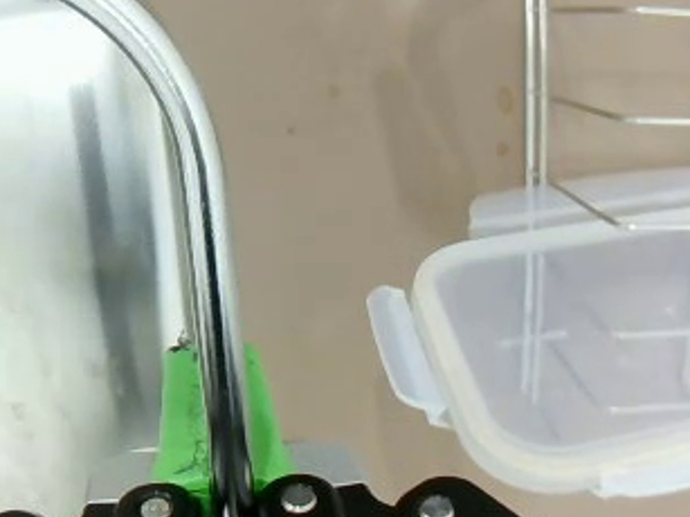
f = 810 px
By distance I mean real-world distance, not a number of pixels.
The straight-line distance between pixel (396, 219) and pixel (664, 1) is 16 cm.
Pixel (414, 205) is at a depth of 38 cm.
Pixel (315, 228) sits 38 cm from the camera.
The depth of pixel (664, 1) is 35 cm.
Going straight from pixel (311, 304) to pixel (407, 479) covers 11 cm.
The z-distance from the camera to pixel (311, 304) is 40 cm.
